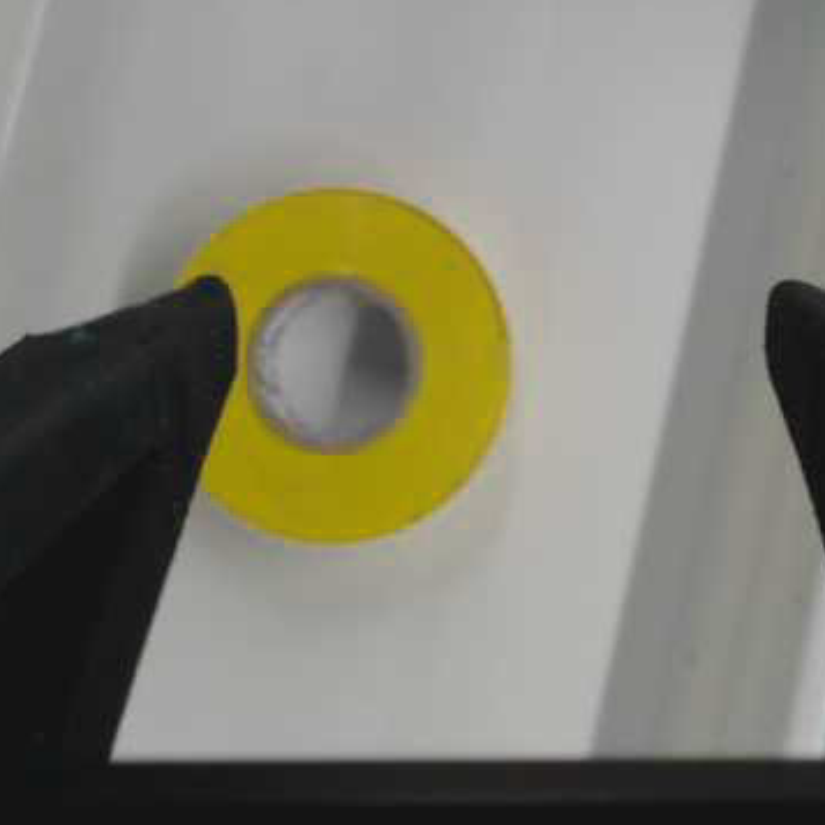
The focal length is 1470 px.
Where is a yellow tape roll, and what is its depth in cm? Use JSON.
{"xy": [303, 491], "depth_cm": 30.5}
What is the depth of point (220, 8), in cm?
33.6
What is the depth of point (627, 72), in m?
0.333
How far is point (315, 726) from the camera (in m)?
0.321
